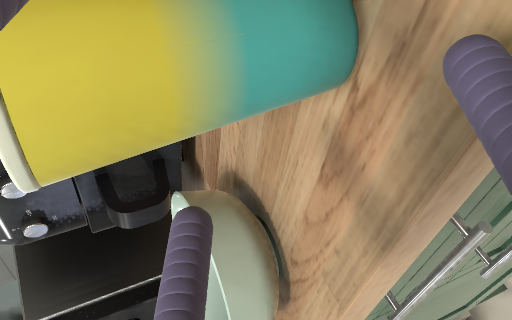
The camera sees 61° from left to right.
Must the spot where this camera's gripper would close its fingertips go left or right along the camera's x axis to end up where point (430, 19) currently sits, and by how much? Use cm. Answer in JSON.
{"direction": "right", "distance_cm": 7.9}

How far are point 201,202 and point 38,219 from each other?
281mm

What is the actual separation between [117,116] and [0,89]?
0.043 m

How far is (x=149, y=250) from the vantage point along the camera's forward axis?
72.1 centimetres

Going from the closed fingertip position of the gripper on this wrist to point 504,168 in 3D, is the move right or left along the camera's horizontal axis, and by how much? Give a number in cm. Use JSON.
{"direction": "right", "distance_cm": 5.7}

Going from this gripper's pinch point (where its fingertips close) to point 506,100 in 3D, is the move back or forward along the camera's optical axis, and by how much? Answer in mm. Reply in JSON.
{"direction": "back", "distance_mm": 39}

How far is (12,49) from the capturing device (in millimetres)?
160

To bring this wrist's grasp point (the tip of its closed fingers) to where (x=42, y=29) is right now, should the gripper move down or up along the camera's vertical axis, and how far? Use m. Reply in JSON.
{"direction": "up", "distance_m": 0.025}

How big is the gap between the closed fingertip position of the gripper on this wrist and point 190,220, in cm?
6.0

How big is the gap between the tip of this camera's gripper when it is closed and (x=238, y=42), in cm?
6.7

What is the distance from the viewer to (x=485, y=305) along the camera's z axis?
4.688 feet

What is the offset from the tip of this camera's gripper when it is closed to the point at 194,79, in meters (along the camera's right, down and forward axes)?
(-0.024, -0.011, 0.054)

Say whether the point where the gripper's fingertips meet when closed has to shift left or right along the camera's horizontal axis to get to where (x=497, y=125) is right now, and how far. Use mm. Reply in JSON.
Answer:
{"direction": "right", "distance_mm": 58}

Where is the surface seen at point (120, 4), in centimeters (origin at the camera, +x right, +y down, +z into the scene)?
(-5.7, -6.5, 18.2)

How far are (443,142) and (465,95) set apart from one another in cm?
9.5

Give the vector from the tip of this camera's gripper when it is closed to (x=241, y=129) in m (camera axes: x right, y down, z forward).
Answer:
(-0.012, -0.006, 0.300)

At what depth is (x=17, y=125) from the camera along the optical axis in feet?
0.538

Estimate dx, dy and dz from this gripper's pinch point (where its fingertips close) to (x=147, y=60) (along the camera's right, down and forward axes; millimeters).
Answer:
(-42, -17, 43)

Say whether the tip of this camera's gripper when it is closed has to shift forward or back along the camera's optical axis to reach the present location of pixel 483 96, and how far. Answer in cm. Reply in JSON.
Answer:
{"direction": "back", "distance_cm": 3.3}

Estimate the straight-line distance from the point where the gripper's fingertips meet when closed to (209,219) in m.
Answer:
0.061
